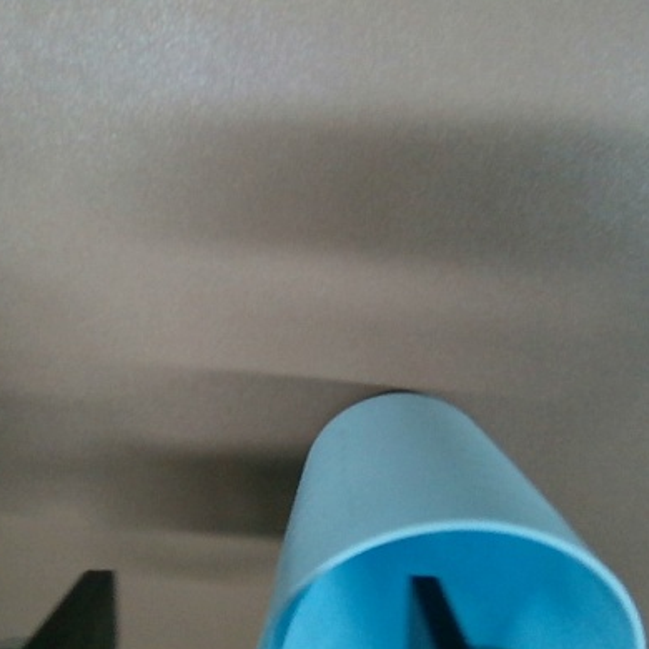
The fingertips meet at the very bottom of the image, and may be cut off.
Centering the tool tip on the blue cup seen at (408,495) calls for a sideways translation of 0.031 metres right.
